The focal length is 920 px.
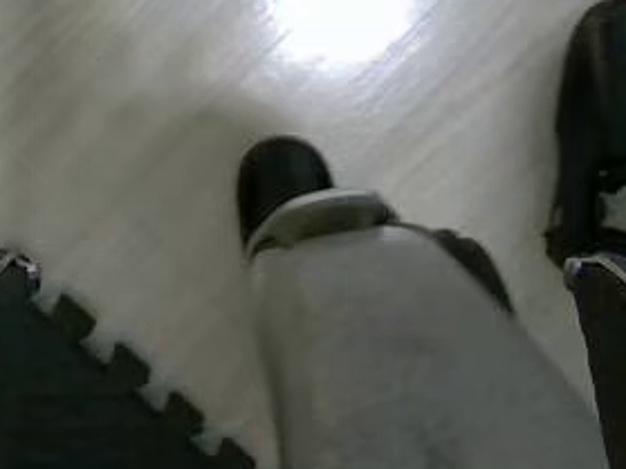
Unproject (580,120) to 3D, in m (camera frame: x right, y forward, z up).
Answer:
(0.178, 0.622, 0.077)

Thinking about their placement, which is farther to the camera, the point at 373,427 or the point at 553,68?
the point at 553,68

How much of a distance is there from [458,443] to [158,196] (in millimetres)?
507

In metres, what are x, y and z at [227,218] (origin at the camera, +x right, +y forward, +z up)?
(-0.060, 0.641, 0.012)

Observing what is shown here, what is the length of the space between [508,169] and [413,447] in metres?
0.524

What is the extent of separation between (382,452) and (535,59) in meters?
0.529

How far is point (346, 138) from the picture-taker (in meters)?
0.635

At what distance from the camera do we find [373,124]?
63.4 cm

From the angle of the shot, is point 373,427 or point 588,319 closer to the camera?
point 588,319

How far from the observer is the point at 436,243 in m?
0.272

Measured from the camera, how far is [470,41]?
2.052 ft

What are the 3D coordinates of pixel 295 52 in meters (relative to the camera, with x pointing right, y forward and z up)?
(-0.013, 0.617, 0.124)

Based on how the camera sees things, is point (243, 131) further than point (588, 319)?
Yes

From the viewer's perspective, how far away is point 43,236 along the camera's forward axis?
0.632 meters

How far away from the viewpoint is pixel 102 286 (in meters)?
0.645

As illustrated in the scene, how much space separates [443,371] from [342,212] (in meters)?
0.162

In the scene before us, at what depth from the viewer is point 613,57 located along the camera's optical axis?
60.8cm

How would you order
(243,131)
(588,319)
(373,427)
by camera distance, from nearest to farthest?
(588,319) < (373,427) < (243,131)

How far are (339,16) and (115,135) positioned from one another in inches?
6.82

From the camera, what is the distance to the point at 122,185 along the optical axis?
627 millimetres

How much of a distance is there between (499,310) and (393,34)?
440 millimetres

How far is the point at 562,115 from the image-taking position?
637mm

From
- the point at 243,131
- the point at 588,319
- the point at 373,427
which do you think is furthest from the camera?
the point at 243,131
